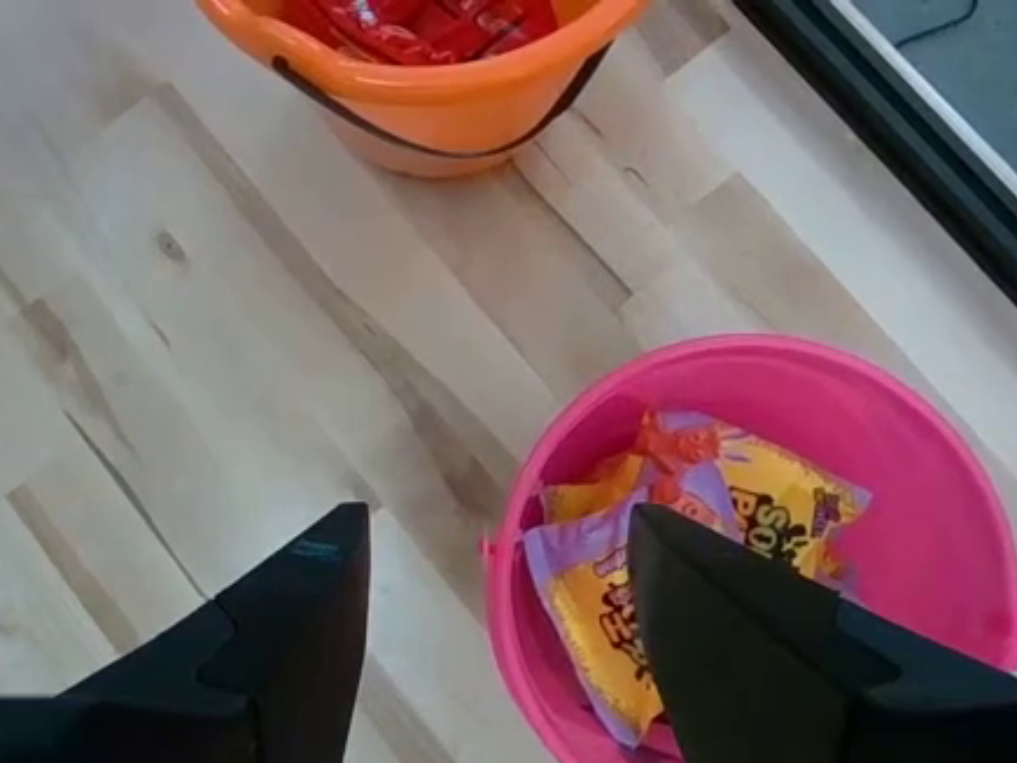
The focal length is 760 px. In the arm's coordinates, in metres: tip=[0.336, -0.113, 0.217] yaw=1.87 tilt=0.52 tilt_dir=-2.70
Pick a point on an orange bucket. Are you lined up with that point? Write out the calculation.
Orange bucket: at (437, 120)
Where the gripper would land: (515, 537)
Error right in the picture ≈ -0.021 m
Error up in the picture ≈ 0.123 m
Picture right, in the arm's axes = (cos(yaw), sin(yaw)) = (cos(1.87), sin(1.87)) = (-0.295, 0.956)
Picture up, in the arm's axes = (-sin(yaw), cos(yaw)) = (-0.956, -0.295)
Move = error right × picture right + error up × picture up = -0.021 × (-0.295, 0.956) + 0.123 × (-0.956, -0.295) = (-0.111, -0.056) m
Goal = tip + move = (0.336, -0.113) + (-0.111, -0.056) = (0.225, -0.169) m
Length of the move = √((-0.111)² + (-0.056)²) = 0.124 m
Lined up (within 0.02 m)? 0.124 ≥ 0.02, so no
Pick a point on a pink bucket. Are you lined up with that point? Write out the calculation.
Pink bucket: at (929, 547)
Where the gripper would land: (515, 537)
Error right in the picture ≈ 0.131 m
Error up in the picture ≈ -0.004 m
Picture right, in the arm's axes = (cos(yaw), sin(yaw)) = (cos(1.87), sin(1.87)) = (-0.295, 0.956)
Picture up, in the arm's axes = (-sin(yaw), cos(yaw)) = (-0.956, -0.295)
Move = error right × picture right + error up × picture up = 0.131 × (-0.295, 0.956) + (-0.004) × (-0.956, -0.295) = (-0.035, 0.126) m
Goal = tip + move = (0.336, -0.113) + (-0.035, 0.126) = (0.301, 0.013) m
Length of the move = √((-0.035)² + 0.126²) = 0.131 m
Lined up (within 0.02 m)? 0.131 ≥ 0.02, so no
